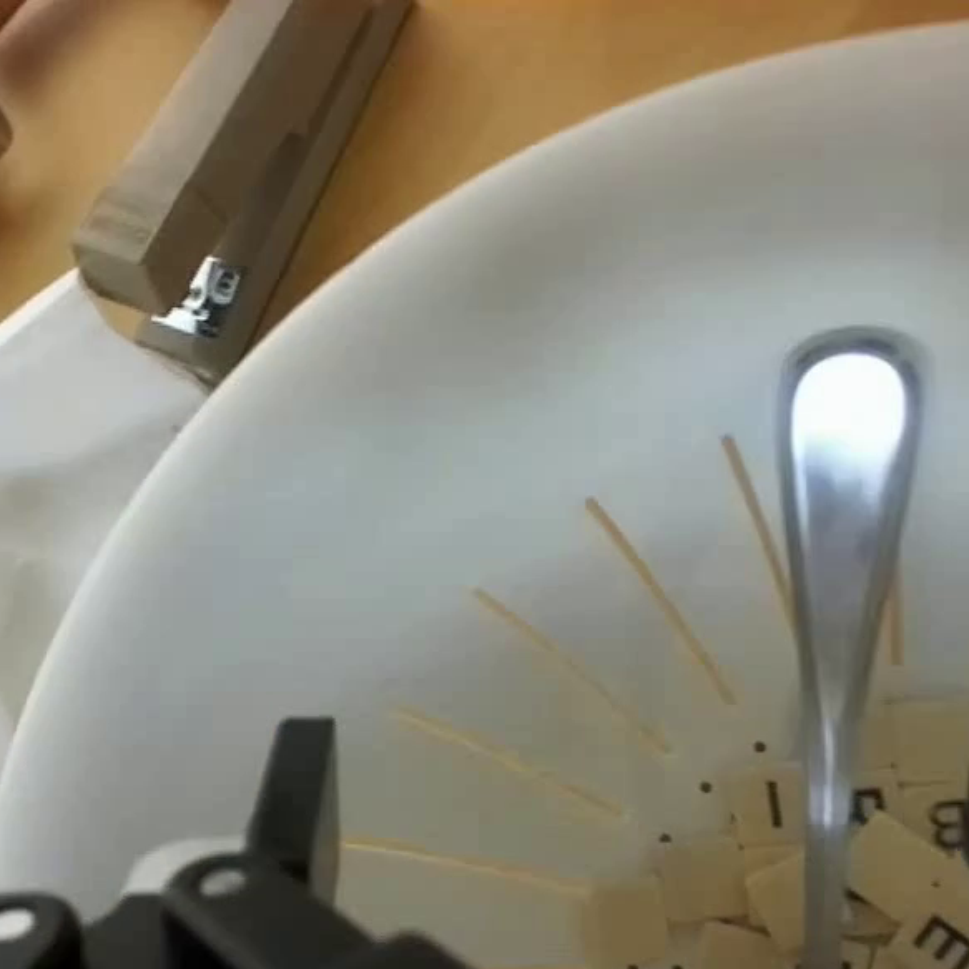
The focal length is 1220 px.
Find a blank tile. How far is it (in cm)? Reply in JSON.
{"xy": [702, 861], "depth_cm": 28.5}
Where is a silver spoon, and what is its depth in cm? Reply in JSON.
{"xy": [850, 393], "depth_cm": 20.3}
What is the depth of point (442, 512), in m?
0.216
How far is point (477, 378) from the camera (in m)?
0.193
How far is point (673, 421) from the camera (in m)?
0.214
